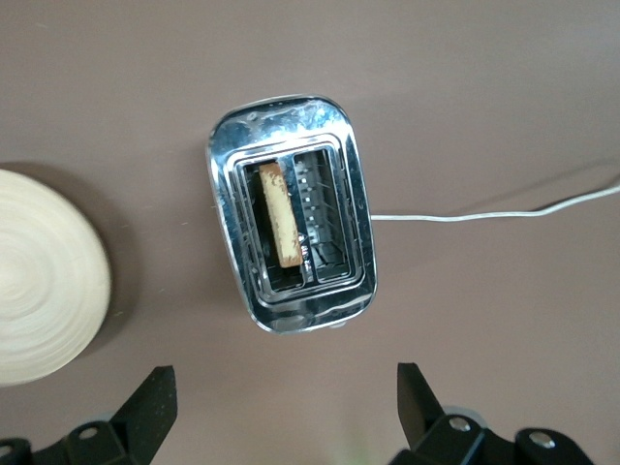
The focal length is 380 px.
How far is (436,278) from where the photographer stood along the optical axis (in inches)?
24.61

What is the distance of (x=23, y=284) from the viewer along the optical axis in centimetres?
51.6

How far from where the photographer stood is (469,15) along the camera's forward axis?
0.544 m

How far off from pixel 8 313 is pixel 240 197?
41.2cm

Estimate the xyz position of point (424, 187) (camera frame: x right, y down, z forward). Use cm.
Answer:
(17.7, -7.3, 58.9)

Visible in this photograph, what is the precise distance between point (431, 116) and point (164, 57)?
39.2 centimetres

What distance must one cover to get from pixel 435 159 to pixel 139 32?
45.7 centimetres

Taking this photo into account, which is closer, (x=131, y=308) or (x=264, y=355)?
(x=131, y=308)

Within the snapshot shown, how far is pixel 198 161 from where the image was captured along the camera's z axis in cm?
53.7

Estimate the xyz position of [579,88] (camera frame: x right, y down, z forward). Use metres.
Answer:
(0.424, -0.231, 0.588)

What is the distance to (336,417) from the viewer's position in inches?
25.83

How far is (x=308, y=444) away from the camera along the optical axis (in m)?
0.661

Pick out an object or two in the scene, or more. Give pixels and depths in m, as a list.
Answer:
- bread (279,213): 0.379 m
- round wooden plate (39,275): 0.515 m
- cream toaster (291,136): 0.368 m

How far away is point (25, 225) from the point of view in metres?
0.504

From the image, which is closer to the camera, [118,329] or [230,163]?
[230,163]

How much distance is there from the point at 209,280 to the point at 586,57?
0.680 metres

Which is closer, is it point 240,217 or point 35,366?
point 240,217

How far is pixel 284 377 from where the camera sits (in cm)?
62.6
